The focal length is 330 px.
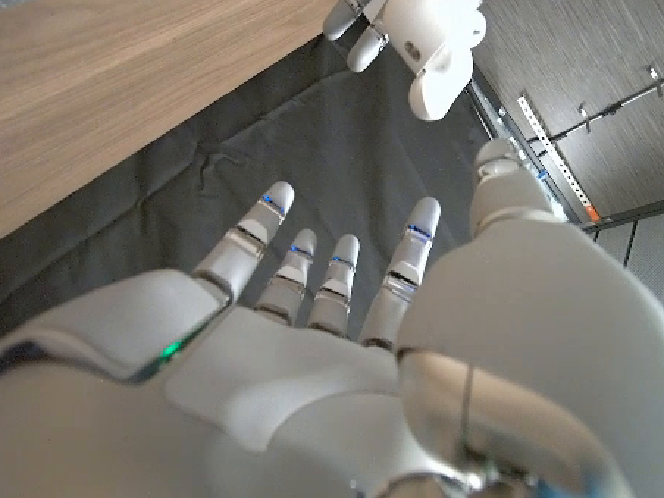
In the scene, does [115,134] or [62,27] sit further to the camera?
[115,134]

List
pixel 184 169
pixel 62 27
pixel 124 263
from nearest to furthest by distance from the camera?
pixel 62 27 < pixel 124 263 < pixel 184 169

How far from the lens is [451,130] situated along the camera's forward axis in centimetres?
87.1

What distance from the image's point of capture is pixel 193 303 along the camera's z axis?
77mm

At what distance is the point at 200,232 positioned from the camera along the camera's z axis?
0.501 metres

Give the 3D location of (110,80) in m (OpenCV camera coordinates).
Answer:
(-0.211, -0.150, 0.331)

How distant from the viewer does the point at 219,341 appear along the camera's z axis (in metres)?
0.069

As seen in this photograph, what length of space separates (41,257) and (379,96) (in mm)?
661

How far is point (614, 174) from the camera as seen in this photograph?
172.2 centimetres

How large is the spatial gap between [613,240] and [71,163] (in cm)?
236.1

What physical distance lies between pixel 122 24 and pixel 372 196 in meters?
0.478

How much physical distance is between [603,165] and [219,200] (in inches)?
82.50

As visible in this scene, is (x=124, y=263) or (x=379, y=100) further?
(x=379, y=100)

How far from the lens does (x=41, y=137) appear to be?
0.322m

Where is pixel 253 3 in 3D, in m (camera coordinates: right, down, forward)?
(-0.094, -0.276, 0.411)

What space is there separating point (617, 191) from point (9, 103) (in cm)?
240.7

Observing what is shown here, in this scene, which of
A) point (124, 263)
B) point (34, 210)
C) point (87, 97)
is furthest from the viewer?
point (124, 263)

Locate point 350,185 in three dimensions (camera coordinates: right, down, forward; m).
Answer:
(0.039, -0.117, 0.661)

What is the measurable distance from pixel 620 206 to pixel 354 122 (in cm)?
197.5

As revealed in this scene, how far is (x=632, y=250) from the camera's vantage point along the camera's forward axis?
5.371 feet

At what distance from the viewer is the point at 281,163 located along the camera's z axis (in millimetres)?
592

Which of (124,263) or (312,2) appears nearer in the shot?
(124,263)

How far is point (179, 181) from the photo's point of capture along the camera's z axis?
500mm
